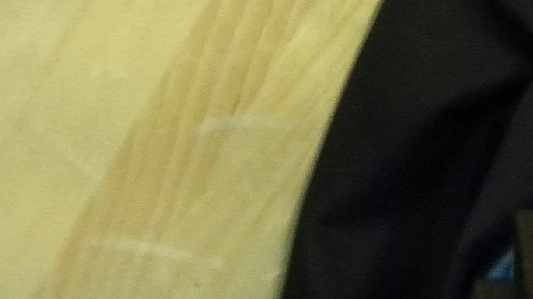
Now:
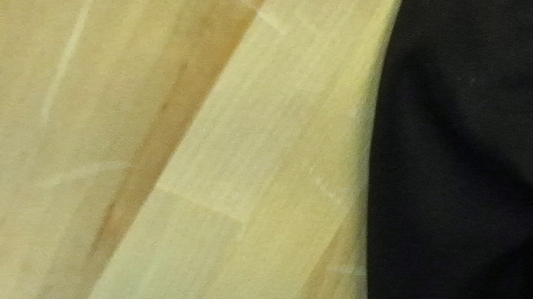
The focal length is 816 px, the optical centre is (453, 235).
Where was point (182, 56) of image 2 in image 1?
out of view
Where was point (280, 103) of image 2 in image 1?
[3, 59]
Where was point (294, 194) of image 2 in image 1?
[34, 159]
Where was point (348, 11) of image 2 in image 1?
out of view
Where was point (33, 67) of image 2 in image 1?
out of view
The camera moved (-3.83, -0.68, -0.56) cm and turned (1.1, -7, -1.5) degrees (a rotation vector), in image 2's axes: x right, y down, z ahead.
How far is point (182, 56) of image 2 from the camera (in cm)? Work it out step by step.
Match in image 1: out of view, so can't triangulate
Estimated depth: about 20.5 cm
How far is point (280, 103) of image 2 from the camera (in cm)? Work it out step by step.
Match in image 1: (3, 59)
Lens distortion: small
Without the rotation = (3, 59) rotated by (-1.1, 7, 1.5) degrees = (131, 75)
Disparity in x = 131 - 280 = -149 px
Pixels from centre = 131 - 453 = -322 px
Depth = (focal length * move right - pixels from centre * move ahead) / disparity = (816 * (-3.83) - (-322) * (-0.56)) / (-149) = (-3125.28 - 180.32) / (-149) = -3305.6 / (-149) = 22.2 cm
